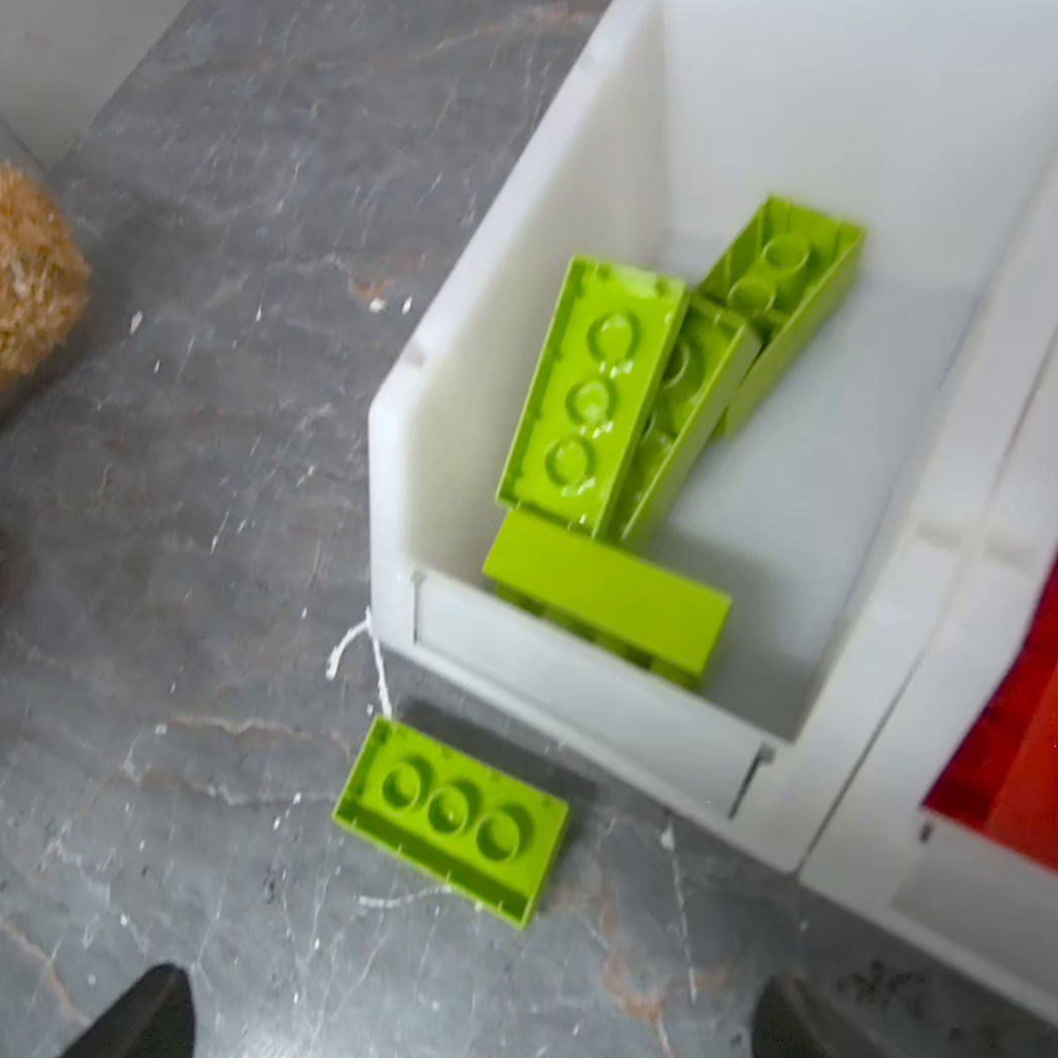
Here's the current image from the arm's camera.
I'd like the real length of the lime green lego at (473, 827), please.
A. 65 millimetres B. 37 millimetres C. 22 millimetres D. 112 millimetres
A. 65 millimetres
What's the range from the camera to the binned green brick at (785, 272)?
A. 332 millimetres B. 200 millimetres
B. 200 millimetres
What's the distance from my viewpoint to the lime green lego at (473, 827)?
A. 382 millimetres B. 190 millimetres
B. 190 millimetres
